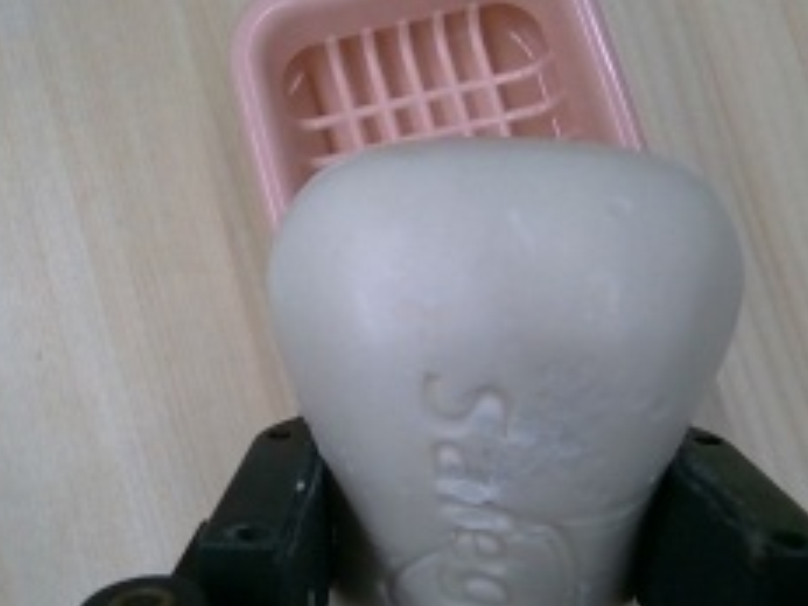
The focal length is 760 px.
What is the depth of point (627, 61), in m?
0.205
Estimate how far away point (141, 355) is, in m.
0.192
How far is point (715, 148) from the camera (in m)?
0.203
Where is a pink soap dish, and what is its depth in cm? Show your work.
Location: (438, 78)
Edge pixels: (243, 113), (607, 40)
Span in pixels = √((607 - 243)² + (113 - 40)²) = 371 px
Physical span ≈ 8.3 cm
Depth = focal length · physical span / span in pixels = 760 · 8.3 / 371 = 17.0 cm
